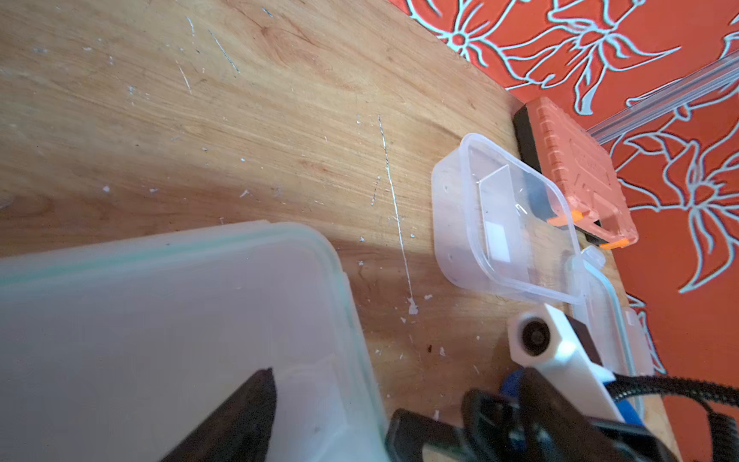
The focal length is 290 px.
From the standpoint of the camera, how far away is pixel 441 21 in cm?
42.5

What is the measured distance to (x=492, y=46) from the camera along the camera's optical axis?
46.5 cm

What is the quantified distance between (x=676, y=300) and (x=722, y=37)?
0.45 meters

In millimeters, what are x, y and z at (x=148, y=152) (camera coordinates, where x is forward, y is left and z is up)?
(166, 121, 40)

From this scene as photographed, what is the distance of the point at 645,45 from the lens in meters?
0.47

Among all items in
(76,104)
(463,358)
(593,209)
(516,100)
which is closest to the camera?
(76,104)

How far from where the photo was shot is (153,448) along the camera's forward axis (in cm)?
12.5

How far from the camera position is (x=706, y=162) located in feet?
1.67

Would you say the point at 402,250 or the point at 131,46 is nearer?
the point at 131,46

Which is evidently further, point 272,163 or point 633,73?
point 633,73

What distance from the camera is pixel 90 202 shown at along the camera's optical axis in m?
0.15

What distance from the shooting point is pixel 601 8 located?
0.41 metres

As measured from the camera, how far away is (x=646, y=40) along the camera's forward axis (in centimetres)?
45.9

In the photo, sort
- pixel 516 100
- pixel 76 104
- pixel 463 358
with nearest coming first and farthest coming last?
pixel 76 104
pixel 463 358
pixel 516 100

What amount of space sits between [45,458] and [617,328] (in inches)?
23.46

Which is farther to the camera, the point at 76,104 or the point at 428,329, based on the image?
the point at 428,329

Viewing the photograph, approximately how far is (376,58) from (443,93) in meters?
0.10

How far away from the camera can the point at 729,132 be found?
19.13 inches

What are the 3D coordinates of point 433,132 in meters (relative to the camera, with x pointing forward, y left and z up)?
(0.322, -0.074, 0.105)

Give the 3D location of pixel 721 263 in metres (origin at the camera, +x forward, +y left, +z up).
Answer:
(0.482, -0.642, -0.055)

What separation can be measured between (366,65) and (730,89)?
2.379 ft

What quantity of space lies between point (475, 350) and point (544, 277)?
173mm

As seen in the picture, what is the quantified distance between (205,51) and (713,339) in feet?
2.75
